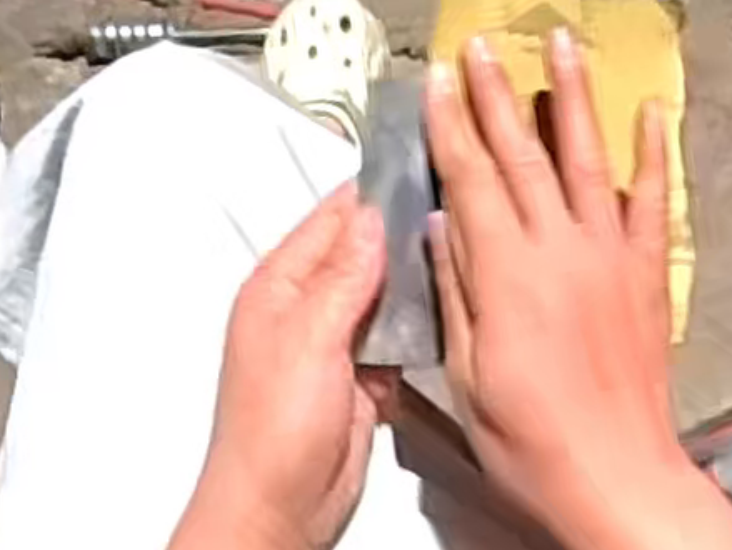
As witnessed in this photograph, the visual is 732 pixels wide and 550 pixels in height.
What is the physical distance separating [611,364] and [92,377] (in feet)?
0.670

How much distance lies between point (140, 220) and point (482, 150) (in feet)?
0.473

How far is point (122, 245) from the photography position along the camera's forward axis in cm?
47.0

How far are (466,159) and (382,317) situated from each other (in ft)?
0.219

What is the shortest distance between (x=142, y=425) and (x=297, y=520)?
9.0 cm

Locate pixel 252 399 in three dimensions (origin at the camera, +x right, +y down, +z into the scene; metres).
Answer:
(-0.038, 0.041, 0.394)

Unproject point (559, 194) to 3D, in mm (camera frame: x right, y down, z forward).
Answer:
(68, -29, 409)

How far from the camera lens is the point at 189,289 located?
0.470 m

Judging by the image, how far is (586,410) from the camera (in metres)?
0.392

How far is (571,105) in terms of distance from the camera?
41.7 cm

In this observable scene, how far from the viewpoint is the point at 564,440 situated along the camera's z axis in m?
0.392

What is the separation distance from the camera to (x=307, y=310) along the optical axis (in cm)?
39.9

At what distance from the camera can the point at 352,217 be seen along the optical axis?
418mm

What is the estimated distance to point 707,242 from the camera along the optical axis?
1149 mm

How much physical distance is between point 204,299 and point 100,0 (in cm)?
100.3

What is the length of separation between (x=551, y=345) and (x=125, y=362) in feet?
0.569

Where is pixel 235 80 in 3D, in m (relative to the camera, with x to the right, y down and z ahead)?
(-0.053, -0.080, 0.478)

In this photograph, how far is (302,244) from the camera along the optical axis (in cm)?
42.1
